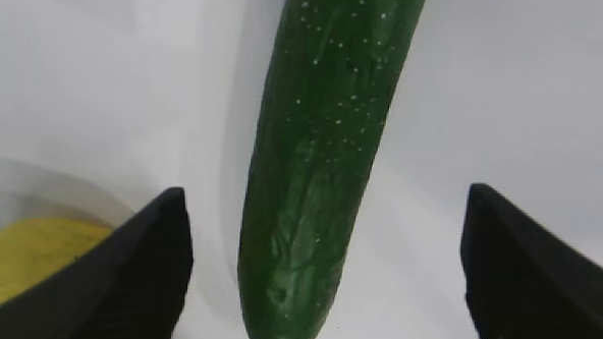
Q: how far sideways is the cucumber near (336, 135) from the tool tip
Report lengths in meters.
A: 0.005 m right.
Q: How far ahead along the tool axis is the cucumber near (336, 135) from the TCP in meters?
A: Roughly 0.039 m.
Q: Need the vertical delta between the gripper's pointing axis and the cucumber near (336, 135) in end-effector coordinates. Report lengths in meters.
A: 0.003 m up.
